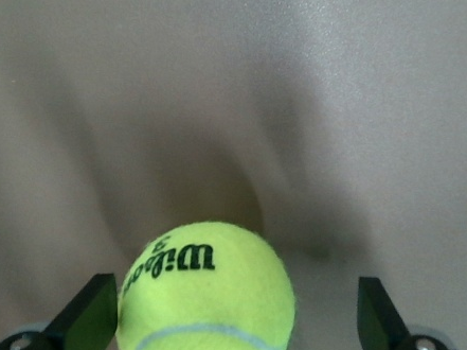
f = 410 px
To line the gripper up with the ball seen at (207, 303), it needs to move 0.9 cm to the left.
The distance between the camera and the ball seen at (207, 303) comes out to 13.3 cm.
